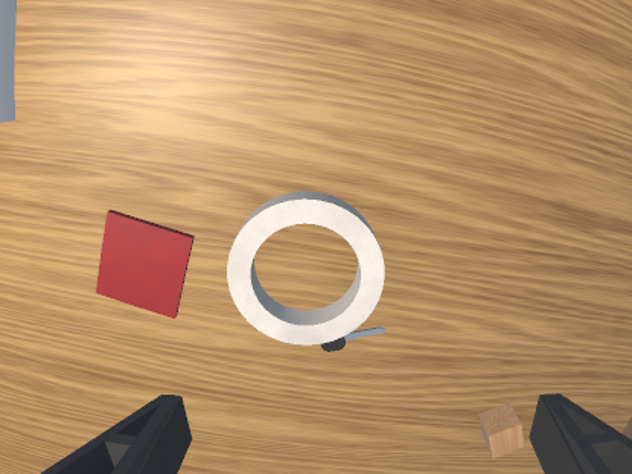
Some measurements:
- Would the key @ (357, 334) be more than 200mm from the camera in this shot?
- Yes.
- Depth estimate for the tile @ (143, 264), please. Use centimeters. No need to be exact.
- 34cm.
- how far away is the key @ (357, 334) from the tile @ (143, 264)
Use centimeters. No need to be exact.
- 17cm.
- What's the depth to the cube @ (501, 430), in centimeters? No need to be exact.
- 36cm.
